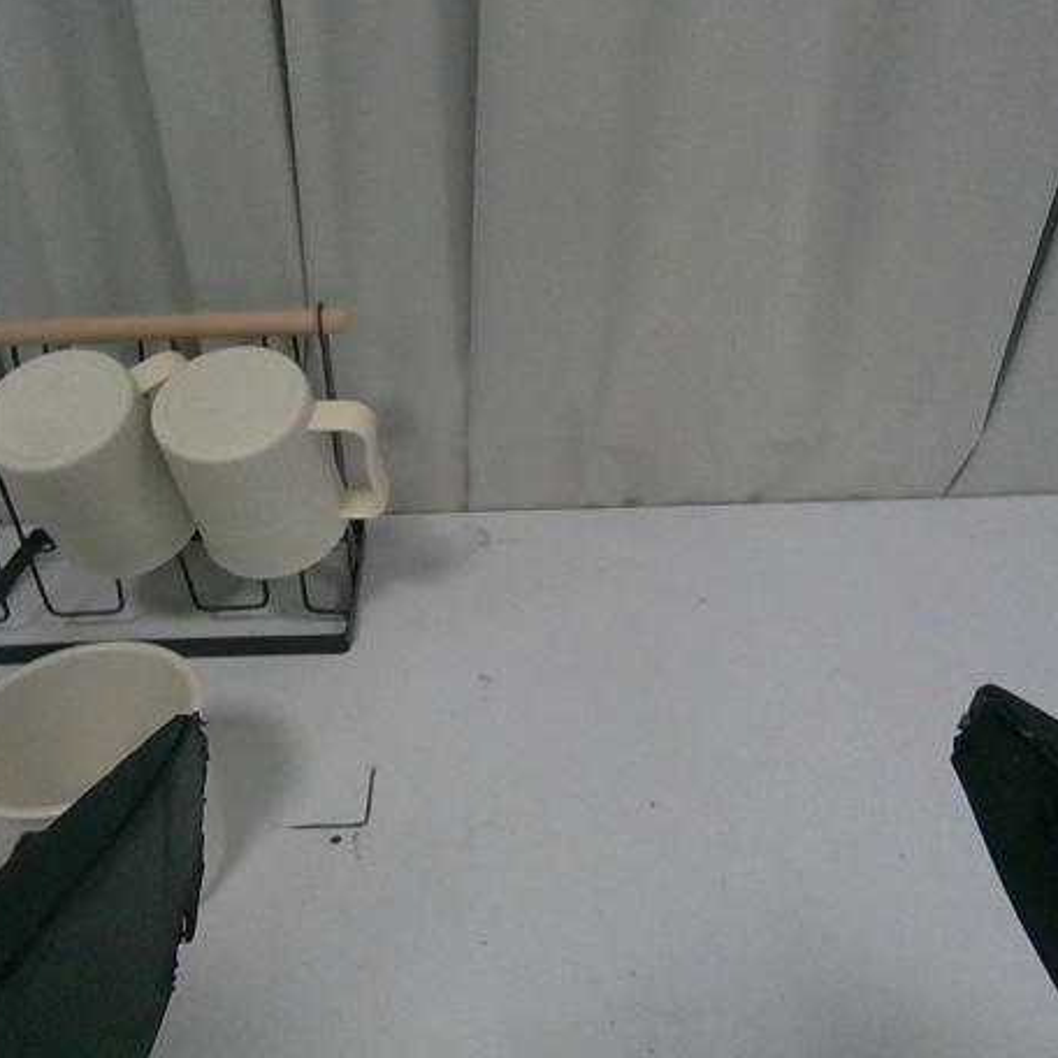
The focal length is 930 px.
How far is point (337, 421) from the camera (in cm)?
43.5
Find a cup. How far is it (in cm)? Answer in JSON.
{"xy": [240, 421], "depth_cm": 42.6}
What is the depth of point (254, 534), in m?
0.458
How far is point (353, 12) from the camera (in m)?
0.452
